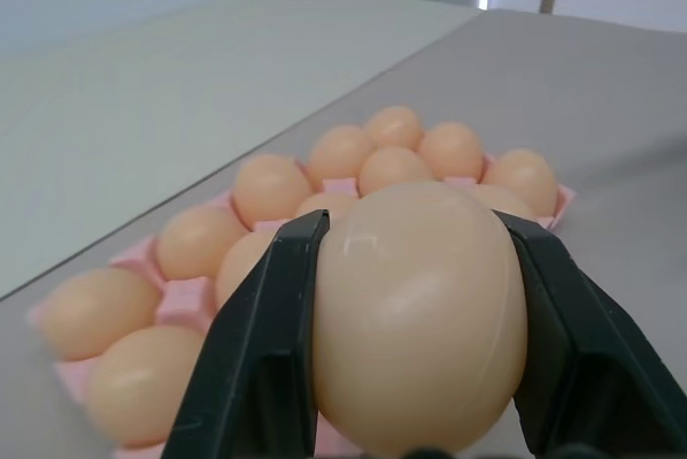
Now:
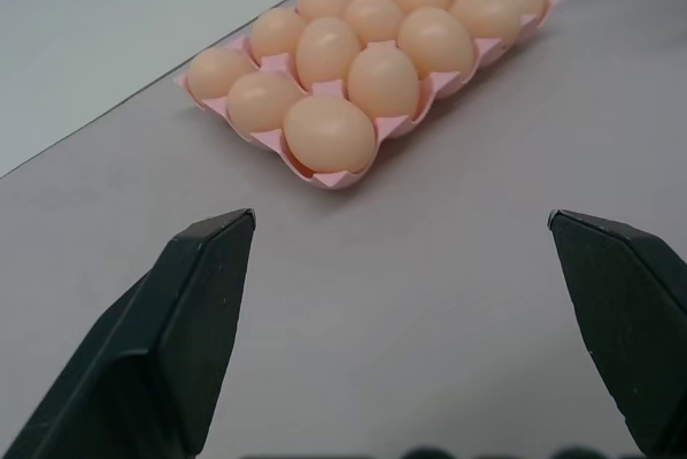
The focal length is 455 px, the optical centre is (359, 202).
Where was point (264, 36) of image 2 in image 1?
[175, 250]
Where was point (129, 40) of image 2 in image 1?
[17, 216]
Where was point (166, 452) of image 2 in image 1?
on the gripper
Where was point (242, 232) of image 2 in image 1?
on the gripper
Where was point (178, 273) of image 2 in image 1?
on the gripper
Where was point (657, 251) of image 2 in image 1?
on the gripper
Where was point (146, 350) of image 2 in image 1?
on the gripper
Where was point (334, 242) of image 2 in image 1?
out of view
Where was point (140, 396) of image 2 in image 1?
on the gripper
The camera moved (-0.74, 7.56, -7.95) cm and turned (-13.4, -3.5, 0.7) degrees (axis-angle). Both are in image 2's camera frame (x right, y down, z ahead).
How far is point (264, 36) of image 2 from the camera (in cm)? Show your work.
Match in image 1: (175, 250)
Lens distortion: small
Corrected for the turn = (175, 250) rotated by (13.4, 3.5, -0.7) degrees = (206, 145)
Shift in y = 145 - 36 = 109 px
Pixels from centre = 145 - 202 = -57 px
Depth = (focal length × move down - pixels from centre × move ahead) / shift = (455 × 7.56 - (-57) × (-7.95)) / 109 = (3439.8 - 453.15) / 109 = 2986.65 / 109 = 27.4 cm
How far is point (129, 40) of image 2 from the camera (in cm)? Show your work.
Match in image 1: (17, 216)
Lens distortion: too large to triangulate
Depth by eye ≈ 35.7 cm
